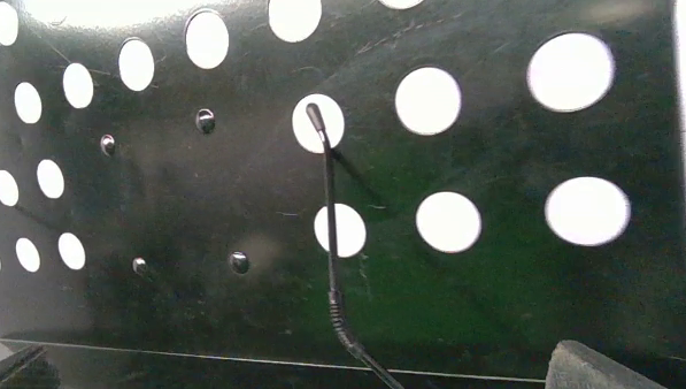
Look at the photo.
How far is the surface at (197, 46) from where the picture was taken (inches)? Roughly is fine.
8 in
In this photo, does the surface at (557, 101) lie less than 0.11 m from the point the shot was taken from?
no
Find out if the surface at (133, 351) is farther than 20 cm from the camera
yes
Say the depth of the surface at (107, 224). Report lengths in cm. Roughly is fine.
25 cm
